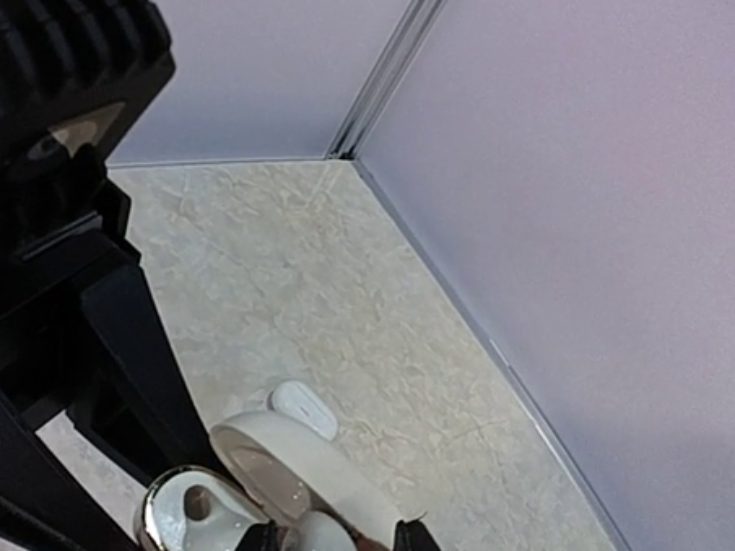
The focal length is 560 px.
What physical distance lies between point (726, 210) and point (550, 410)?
32.1 centimetres

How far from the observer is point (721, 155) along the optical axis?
1.520ft

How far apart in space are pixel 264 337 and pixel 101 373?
0.410 m

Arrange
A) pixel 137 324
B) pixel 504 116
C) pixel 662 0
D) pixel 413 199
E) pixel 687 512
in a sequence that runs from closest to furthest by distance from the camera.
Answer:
pixel 137 324 < pixel 662 0 < pixel 687 512 < pixel 504 116 < pixel 413 199

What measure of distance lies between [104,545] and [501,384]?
1.943 feet

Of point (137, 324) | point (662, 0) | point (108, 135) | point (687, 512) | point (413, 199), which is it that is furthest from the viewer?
point (413, 199)

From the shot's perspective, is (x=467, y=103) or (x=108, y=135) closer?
(x=108, y=135)

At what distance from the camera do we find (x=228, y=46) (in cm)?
59.1

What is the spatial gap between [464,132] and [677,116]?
28.1 cm

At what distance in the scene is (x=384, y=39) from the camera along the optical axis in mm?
721

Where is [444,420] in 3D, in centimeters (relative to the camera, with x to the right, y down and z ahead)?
(8.2, 15.1, 56.6)

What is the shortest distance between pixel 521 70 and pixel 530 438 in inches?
16.94

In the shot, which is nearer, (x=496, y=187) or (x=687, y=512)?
(x=687, y=512)

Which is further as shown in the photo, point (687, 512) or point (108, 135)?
point (687, 512)

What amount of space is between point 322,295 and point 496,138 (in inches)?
11.31

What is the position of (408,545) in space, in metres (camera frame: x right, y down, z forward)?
(0.007, 0.043, 0.082)

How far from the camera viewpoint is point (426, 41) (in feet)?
2.341

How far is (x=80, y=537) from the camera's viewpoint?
9.3 centimetres

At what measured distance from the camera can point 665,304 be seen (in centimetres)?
53.0

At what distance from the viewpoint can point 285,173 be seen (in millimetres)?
717

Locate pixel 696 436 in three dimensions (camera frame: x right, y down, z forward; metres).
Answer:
(0.358, 0.174, 0.513)

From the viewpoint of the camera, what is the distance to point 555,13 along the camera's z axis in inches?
22.32

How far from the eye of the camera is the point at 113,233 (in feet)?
0.471
